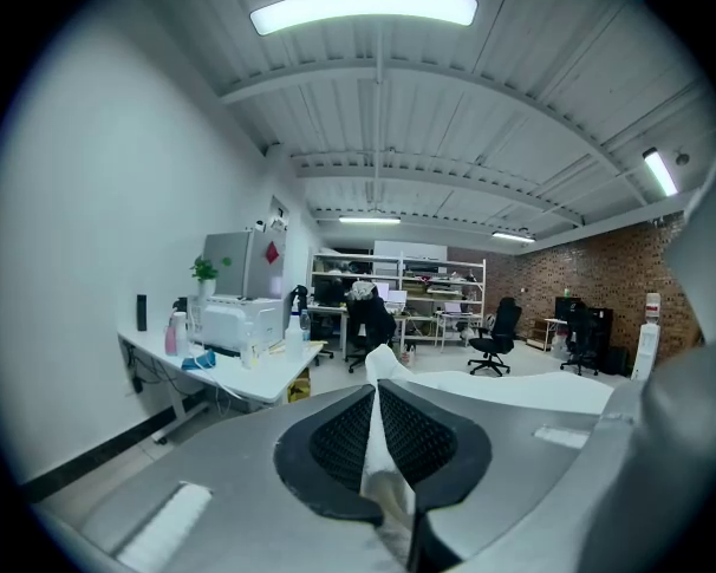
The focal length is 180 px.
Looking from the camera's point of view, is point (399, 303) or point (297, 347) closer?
point (297, 347)

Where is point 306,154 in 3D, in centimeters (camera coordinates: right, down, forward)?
(-70.3, -177.3, 203.4)

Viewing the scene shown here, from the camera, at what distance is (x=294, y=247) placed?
2575 millimetres

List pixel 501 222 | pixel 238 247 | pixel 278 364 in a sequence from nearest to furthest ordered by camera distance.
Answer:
pixel 278 364 → pixel 238 247 → pixel 501 222

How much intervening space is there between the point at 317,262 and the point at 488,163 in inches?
136.16

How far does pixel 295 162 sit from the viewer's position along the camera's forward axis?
7.250ft

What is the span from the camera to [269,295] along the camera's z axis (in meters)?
1.464

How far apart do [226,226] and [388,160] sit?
2.095 m

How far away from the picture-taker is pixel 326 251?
13.980ft

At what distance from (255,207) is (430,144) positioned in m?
2.146

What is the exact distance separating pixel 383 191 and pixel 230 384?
3.271m

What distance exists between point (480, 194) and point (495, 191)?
36.5 cm

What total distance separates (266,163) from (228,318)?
207.0 centimetres

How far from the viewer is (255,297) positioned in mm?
1273

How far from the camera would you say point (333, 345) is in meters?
3.168

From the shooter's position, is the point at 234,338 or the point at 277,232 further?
the point at 277,232

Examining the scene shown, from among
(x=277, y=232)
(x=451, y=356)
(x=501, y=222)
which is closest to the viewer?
(x=277, y=232)

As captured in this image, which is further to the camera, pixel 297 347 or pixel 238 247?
pixel 238 247

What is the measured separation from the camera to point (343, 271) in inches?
157.72

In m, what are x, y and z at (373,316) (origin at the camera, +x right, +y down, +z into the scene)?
(0.198, 0.371, 2.190)

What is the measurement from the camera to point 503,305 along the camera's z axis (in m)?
2.154

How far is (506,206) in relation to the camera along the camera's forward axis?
99.17 inches

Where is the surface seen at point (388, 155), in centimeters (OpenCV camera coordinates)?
(37.2, -170.3, 198.1)
